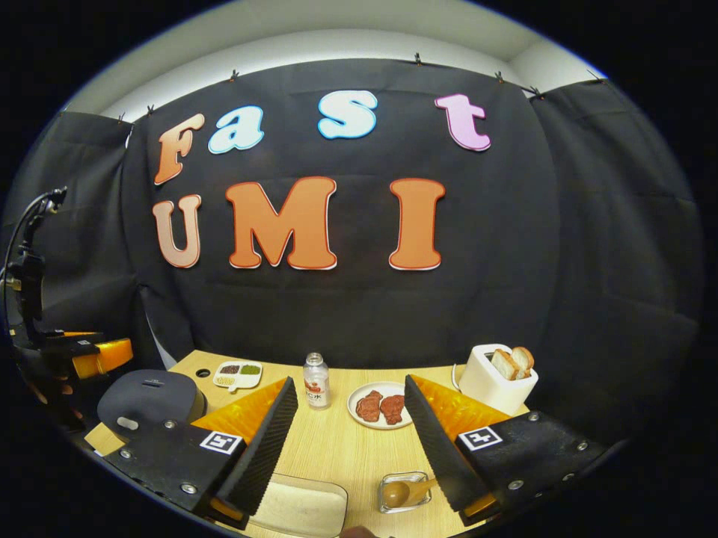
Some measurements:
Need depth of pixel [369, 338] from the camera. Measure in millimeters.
Pixel [369, 338] sits about 743 millimetres away.

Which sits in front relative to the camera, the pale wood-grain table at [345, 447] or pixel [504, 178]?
The pale wood-grain table at [345, 447] is the nearer one.

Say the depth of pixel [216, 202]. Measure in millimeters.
Around 665 millimetres.

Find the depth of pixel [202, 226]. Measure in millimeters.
680 millimetres.

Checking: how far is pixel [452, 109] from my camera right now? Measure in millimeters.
It's 604 millimetres away.

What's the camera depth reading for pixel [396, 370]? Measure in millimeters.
I'd say 712 millimetres.

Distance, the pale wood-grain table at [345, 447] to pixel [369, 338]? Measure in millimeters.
About 412 millimetres.

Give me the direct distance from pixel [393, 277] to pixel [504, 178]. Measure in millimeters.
~534 millimetres

